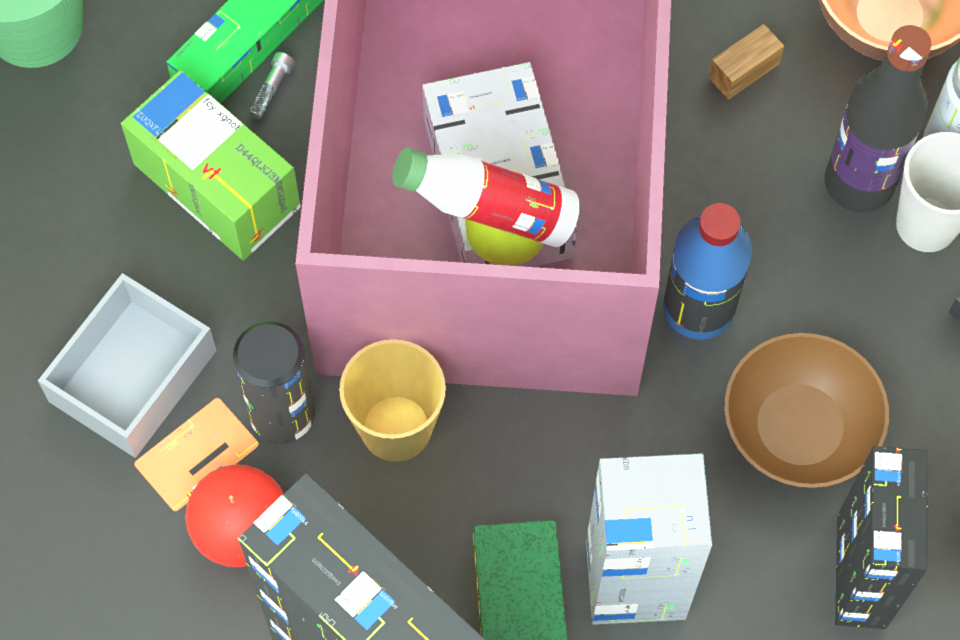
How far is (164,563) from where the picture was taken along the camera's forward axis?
169.7cm

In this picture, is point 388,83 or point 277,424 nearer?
point 277,424

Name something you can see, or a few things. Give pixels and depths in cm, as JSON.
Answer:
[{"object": "cup", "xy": [936, 187], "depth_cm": 179.9}]

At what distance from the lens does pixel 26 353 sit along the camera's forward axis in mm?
1764

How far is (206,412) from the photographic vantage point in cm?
174.4

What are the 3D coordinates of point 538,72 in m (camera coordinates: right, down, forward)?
(0.050, -0.212, 1.861)

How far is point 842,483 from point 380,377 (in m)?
0.376

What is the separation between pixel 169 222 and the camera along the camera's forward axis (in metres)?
1.809

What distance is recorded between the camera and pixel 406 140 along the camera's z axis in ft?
6.023

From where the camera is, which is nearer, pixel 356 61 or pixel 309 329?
pixel 309 329

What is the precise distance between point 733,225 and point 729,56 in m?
0.256

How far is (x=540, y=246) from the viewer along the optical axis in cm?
168.8

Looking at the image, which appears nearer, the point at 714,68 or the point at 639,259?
the point at 639,259

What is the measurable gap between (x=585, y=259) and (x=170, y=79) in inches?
14.59

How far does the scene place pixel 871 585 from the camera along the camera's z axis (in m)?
1.571

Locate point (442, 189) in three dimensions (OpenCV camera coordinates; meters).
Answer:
(-0.027, -0.096, 1.593)

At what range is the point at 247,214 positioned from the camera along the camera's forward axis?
173.6 cm

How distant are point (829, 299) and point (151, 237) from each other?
0.562m
